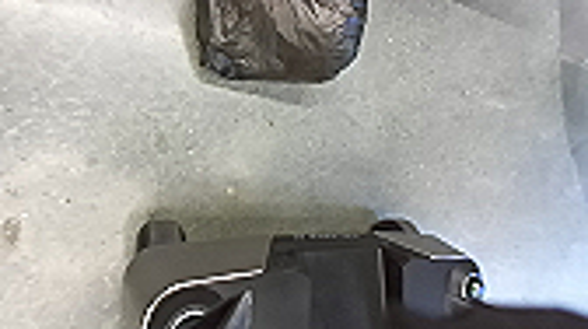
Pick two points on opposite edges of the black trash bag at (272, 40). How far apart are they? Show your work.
True size ≈ 28.8 cm
Edge pixels: (201, 40), (358, 40)
Size in pixels = 358 - 201 = 157 px
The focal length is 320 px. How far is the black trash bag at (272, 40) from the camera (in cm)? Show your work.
Depth = focal length * true size / size in pixels = 320 * 28.8 / 157 = 58.7 cm
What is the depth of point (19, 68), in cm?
52.5
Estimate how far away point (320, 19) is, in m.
0.549
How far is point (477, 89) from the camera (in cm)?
108.6
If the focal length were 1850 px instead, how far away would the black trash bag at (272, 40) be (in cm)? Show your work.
Depth = focal length * true size / size in pixels = 1850 * 28.8 / 157 = 339.4 cm
